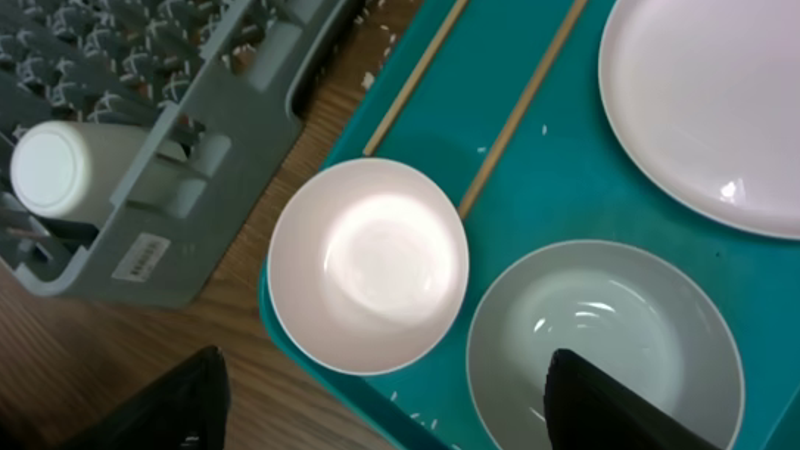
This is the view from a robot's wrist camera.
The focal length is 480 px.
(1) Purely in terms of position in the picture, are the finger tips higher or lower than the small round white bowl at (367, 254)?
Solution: Lower.
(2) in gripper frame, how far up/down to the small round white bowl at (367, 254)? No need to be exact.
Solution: 8 centimeters down.
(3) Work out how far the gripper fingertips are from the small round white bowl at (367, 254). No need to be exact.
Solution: Approximately 21 centimeters.
